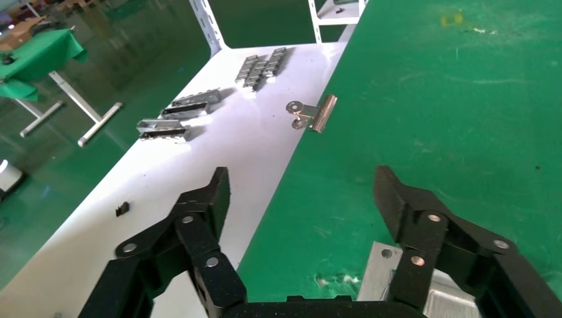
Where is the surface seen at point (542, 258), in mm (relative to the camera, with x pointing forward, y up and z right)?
(228, -76, 208)

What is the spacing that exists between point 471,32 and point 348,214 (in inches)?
14.54

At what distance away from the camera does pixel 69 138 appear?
7.998 ft

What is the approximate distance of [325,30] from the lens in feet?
6.92

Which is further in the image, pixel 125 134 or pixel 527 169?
pixel 125 134

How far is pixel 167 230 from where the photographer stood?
0.363ft

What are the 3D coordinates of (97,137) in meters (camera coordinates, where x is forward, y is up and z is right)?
(2.323, 0.204, -1.493)

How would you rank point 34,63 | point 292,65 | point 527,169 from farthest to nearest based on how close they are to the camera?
point 34,63, point 292,65, point 527,169

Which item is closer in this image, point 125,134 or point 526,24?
point 526,24

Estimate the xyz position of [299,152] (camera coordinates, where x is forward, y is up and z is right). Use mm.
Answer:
(375, 14, 23)

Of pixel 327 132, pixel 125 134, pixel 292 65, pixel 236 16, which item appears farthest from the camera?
pixel 236 16

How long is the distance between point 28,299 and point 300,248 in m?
0.51

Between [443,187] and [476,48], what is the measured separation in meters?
0.26

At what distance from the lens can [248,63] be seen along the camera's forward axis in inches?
31.14

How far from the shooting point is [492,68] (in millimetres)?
379

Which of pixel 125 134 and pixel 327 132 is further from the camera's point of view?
pixel 125 134

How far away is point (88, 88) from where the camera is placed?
299.0 centimetres

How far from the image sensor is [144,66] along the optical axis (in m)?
2.98

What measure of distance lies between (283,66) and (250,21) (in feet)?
8.17

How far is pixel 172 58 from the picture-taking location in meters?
2.93

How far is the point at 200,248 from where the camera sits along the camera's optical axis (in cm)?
9.9

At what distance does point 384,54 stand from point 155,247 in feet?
1.52

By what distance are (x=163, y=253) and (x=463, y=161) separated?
0.31 m
